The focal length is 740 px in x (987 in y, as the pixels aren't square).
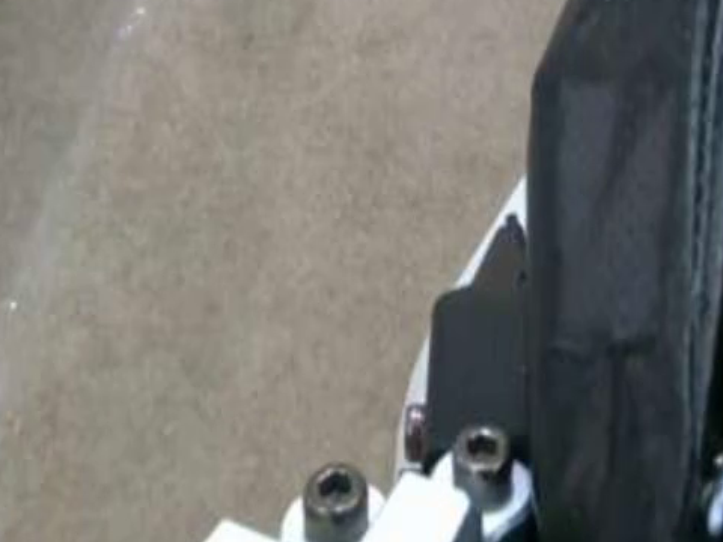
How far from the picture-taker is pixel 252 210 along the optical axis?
63.9 cm

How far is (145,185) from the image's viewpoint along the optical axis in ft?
2.192

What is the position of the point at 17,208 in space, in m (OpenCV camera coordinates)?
(-0.288, -0.040, 0.671)

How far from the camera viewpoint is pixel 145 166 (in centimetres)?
68.2

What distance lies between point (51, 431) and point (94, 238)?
141 mm

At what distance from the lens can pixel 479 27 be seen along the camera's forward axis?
2.432 ft

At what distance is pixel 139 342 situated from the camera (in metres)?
0.581

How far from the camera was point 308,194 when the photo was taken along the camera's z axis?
641mm

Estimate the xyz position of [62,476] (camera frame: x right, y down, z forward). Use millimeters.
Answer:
(-199, 104, 528)

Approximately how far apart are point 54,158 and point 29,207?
4.6 cm

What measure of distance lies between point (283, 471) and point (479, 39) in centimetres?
39.5

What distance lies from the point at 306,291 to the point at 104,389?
0.154 m

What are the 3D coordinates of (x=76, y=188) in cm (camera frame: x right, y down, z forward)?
(-24.2, -5.4, 67.5)

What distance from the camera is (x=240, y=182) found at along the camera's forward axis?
65.8cm

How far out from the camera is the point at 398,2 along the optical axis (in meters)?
0.776

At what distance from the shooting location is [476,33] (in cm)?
73.6

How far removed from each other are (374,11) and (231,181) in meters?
0.224

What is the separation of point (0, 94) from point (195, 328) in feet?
1.050
